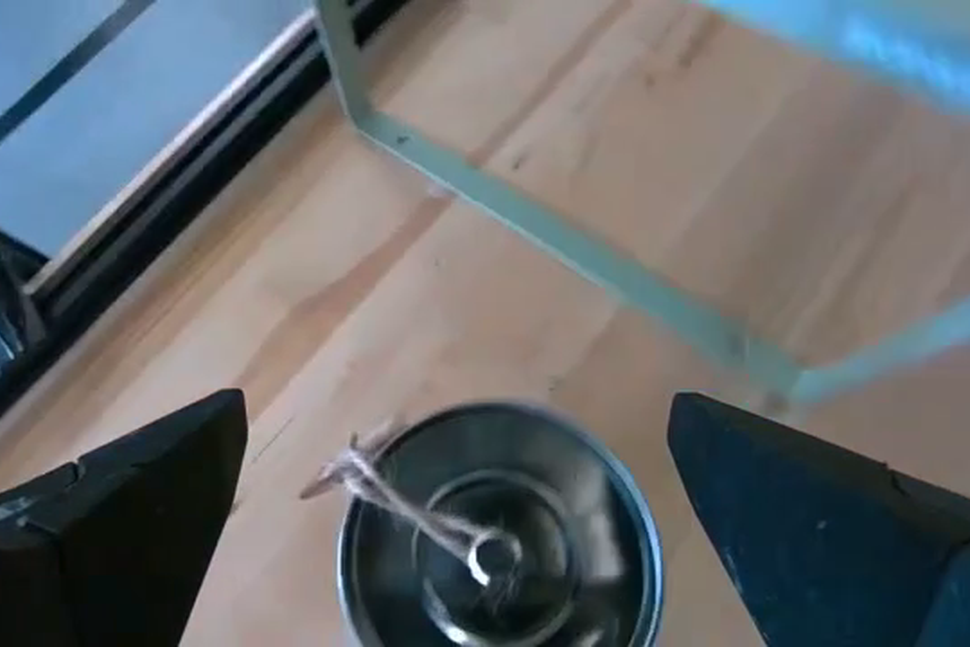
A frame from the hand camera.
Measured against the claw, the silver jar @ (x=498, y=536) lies right.
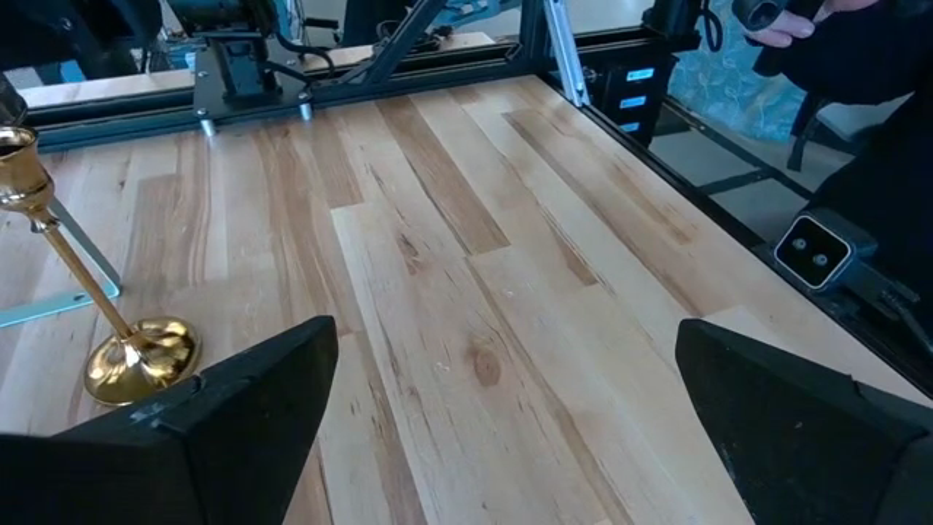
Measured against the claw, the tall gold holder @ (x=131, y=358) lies left.
